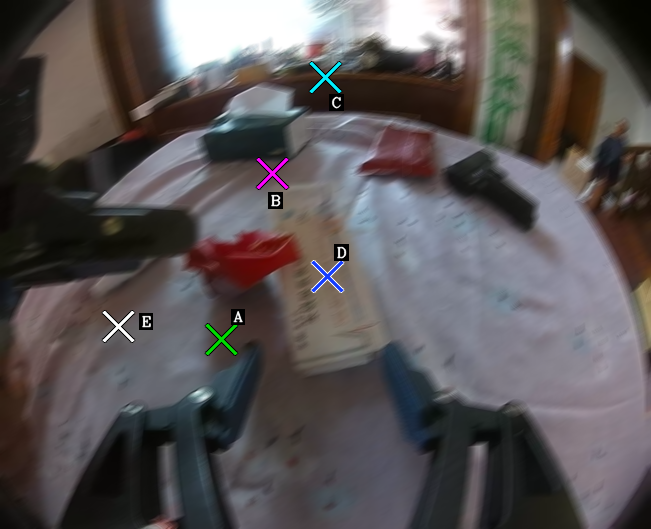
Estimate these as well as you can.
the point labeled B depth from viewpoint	274 mm
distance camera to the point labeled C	446 mm
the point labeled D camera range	145 mm
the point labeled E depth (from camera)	158 mm
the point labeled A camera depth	147 mm
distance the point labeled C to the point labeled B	401 mm
